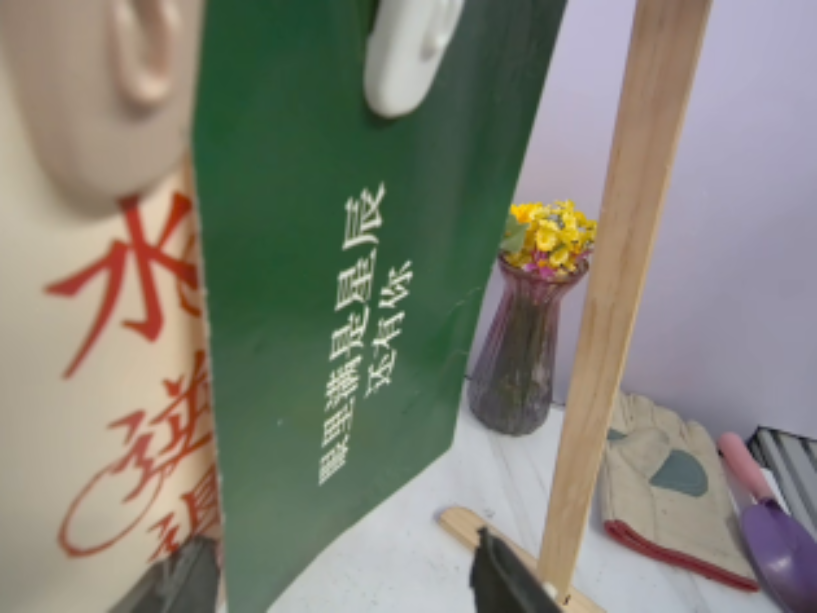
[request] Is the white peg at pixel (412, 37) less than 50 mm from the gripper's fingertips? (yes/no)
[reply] No.
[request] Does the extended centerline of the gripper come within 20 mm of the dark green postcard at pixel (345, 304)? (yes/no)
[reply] No.
